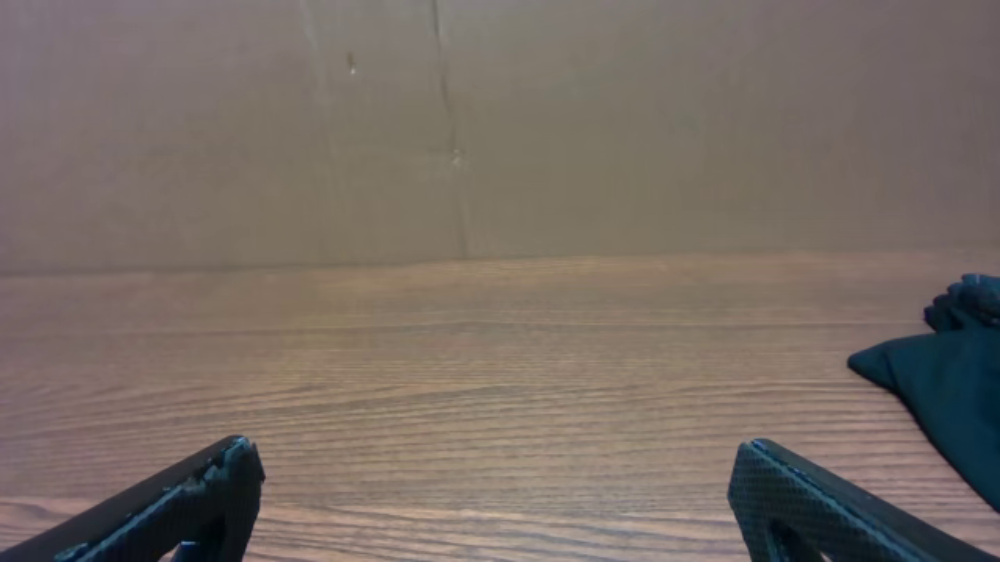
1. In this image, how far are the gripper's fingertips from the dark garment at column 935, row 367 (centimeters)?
41
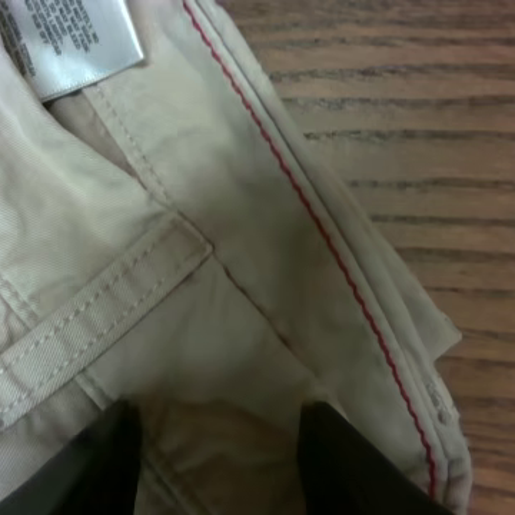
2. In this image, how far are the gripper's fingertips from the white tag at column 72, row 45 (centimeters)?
10
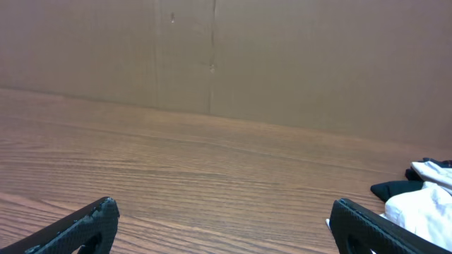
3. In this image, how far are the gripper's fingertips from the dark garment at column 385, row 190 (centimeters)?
41
